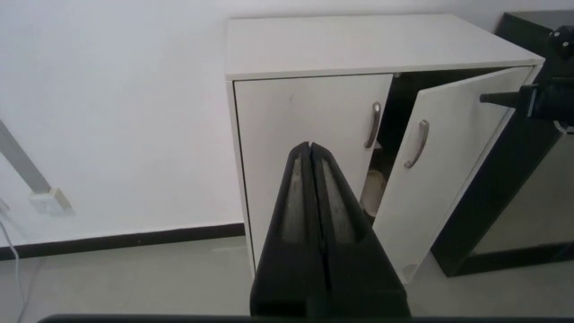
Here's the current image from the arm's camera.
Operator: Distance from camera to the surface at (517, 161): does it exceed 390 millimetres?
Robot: Yes
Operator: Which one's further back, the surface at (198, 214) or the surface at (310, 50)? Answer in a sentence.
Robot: The surface at (198, 214) lies farther out.
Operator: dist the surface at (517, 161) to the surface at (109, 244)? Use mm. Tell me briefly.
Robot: ~1263 millimetres
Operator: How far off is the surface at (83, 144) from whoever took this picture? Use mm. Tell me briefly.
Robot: Roughly 772 millimetres from the viewpoint.
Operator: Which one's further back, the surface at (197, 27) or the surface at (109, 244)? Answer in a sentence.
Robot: My answer is the surface at (109, 244).
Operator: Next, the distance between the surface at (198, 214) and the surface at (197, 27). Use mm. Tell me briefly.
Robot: Around 615 millimetres.
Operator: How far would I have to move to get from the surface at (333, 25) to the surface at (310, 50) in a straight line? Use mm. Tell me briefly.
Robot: Approximately 155 millimetres.
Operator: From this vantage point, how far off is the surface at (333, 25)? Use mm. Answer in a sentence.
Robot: Its depth is about 589 millimetres.
